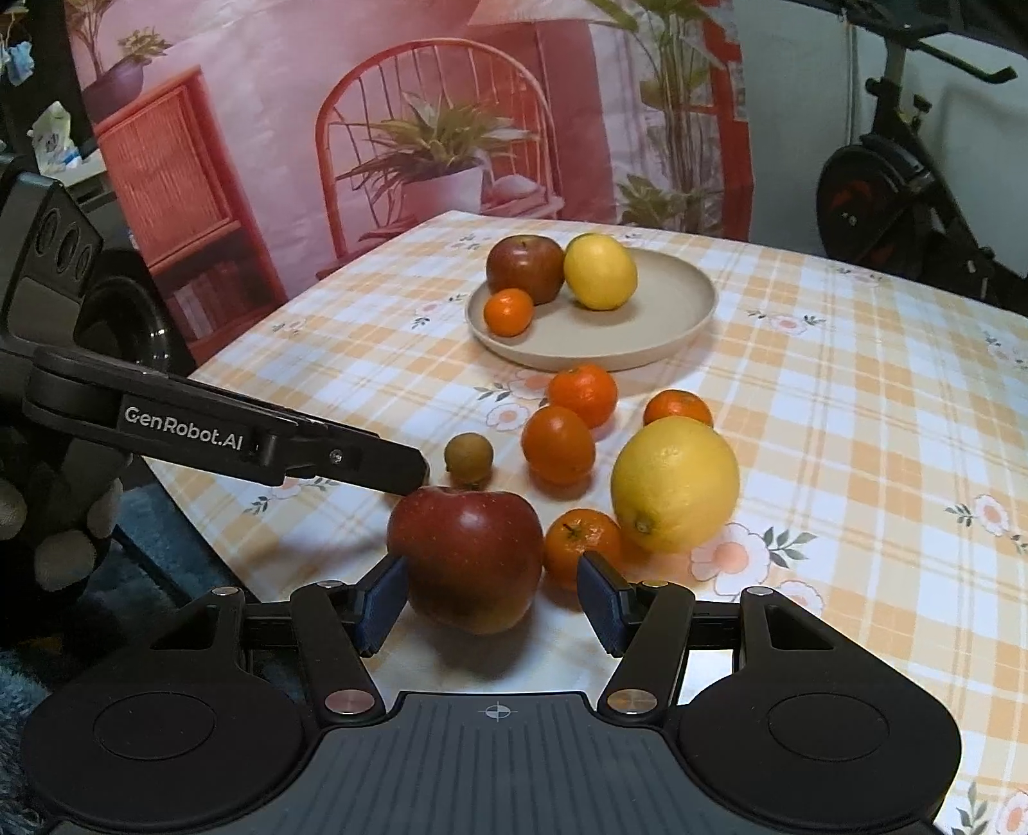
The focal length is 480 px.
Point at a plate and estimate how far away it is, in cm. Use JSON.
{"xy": [673, 306], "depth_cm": 35.0}
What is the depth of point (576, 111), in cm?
70.1
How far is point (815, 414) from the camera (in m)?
0.24
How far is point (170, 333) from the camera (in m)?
1.02
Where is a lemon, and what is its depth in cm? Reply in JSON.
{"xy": [676, 474], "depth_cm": 17.4}
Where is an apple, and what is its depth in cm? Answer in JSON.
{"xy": [473, 546], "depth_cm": 12.9}
